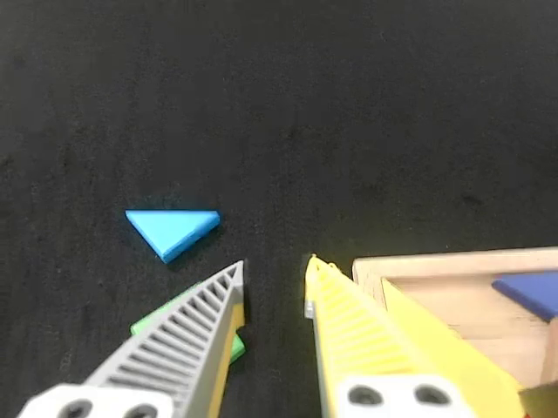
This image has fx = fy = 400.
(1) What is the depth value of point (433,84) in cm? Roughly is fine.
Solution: approx. 22 cm
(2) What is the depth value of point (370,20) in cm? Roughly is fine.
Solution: approx. 25 cm
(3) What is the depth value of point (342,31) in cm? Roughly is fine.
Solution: approx. 25 cm
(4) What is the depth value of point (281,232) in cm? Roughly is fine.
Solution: approx. 17 cm
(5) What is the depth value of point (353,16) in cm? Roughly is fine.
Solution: approx. 26 cm
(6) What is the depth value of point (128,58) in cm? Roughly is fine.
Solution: approx. 24 cm
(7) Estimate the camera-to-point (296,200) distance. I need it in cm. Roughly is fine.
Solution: approx. 18 cm
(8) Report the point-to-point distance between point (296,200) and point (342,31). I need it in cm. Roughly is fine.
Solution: approx. 13 cm
